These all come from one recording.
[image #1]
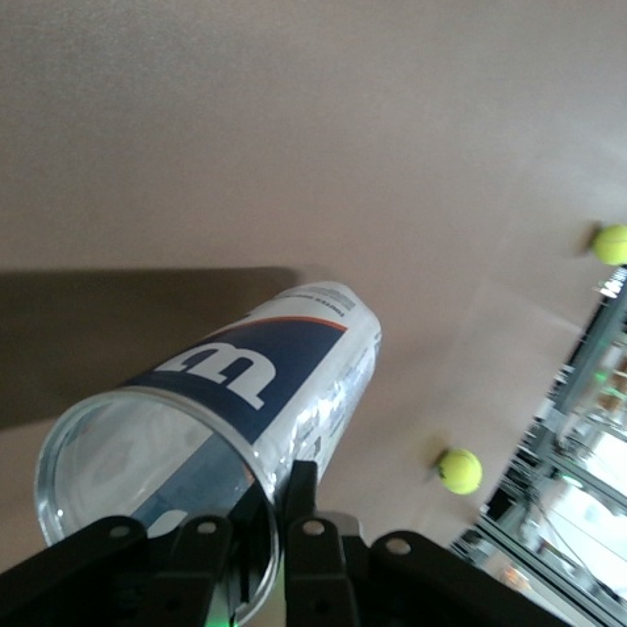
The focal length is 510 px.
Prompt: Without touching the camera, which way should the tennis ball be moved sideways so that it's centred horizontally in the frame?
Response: left

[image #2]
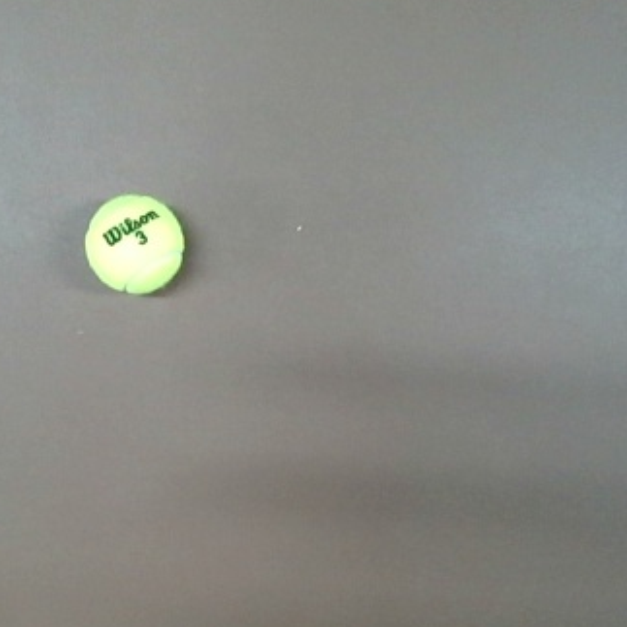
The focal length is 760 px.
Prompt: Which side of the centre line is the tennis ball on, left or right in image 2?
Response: left

